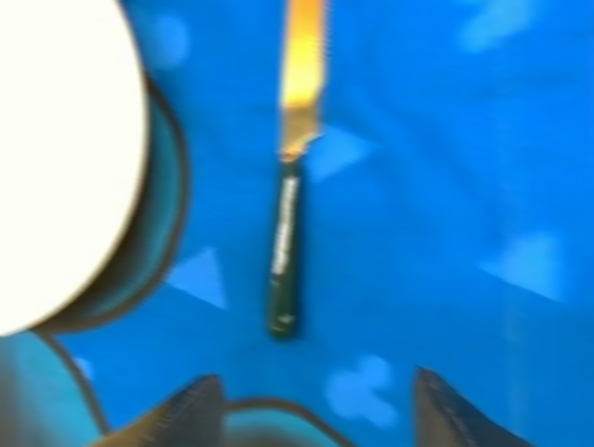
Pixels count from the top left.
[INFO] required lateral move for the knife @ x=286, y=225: left
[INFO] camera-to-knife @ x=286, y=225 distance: 27 cm
